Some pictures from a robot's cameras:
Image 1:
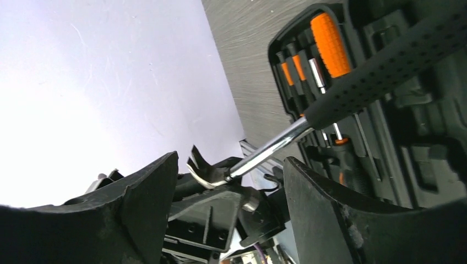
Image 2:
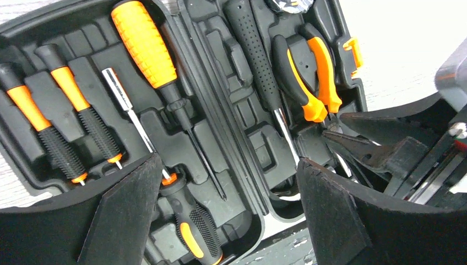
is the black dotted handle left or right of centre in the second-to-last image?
right
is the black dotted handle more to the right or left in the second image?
left
